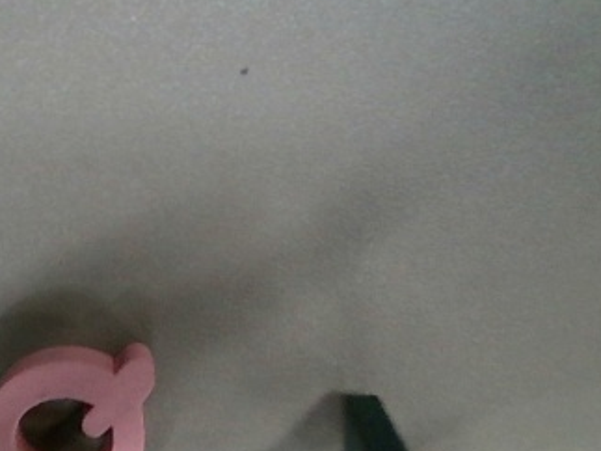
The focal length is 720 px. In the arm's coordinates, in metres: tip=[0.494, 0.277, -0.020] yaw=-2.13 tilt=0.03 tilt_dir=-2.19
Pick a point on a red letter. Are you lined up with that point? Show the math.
Red letter: pixel (67, 427)
Going straight down, the gripper lands at: (146, 414)
Error right in the picture ≈ -0.016 m
Error up in the picture ≈ 0.005 m
Picture right, in the arm's axes = (cos(yaw), sin(yaw)) = (cos(-2.13), sin(-2.13)) = (-0.531, -0.848)
Picture up, in the arm's axes = (-sin(yaw), cos(yaw)) = (0.848, -0.531)
Move = error right × picture right + error up × picture up = -0.016 × (-0.531, -0.848) + 0.005 × (0.848, -0.531) = (0.013, 0.011) m
Goal = tip + move = (0.494, 0.277) + (0.013, 0.011) = (0.507, 0.288) m
Distance to move = √(0.013² + 0.011²) = 0.017 m
Lined up (within 0.02 m)? 0.017 < 0.02, so yes
